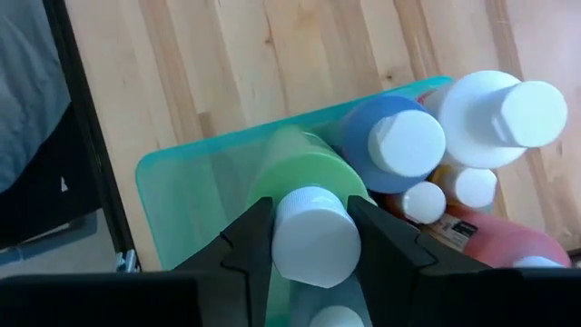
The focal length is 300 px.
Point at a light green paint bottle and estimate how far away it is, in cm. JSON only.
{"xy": [303, 163], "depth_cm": 10.9}
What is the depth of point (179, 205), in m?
0.289
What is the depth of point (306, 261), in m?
0.089
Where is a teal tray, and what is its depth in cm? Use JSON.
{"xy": [194, 176], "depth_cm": 28.7}
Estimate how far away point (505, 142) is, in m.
0.124
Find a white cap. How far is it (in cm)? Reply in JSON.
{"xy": [315, 239], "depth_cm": 8.8}
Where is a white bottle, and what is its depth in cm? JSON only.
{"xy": [499, 113], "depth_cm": 12.0}
